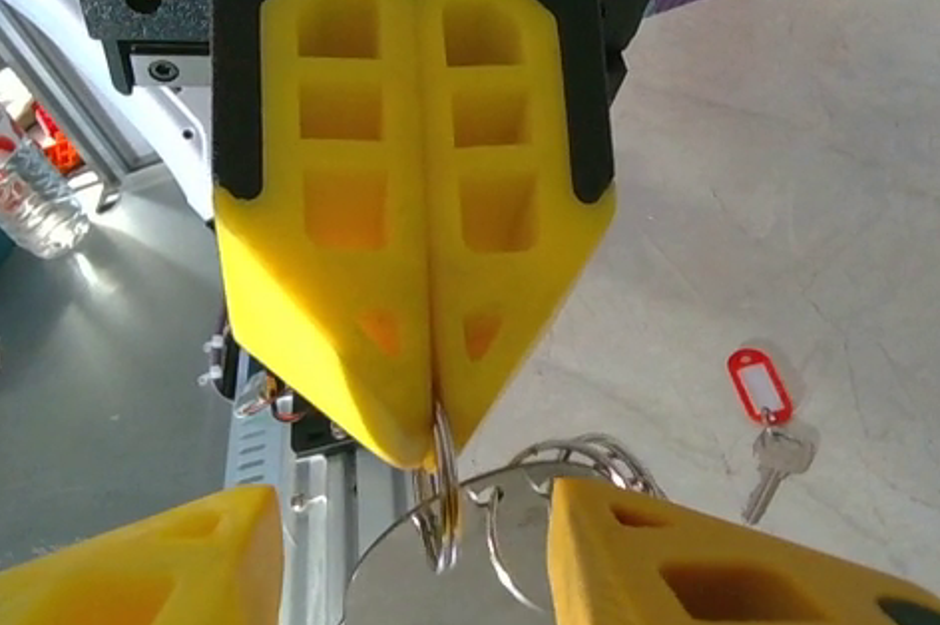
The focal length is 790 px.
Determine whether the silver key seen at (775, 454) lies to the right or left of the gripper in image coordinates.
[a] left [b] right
b
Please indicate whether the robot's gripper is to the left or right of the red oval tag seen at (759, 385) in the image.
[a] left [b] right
a
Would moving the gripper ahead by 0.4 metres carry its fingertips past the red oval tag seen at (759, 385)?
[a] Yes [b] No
a
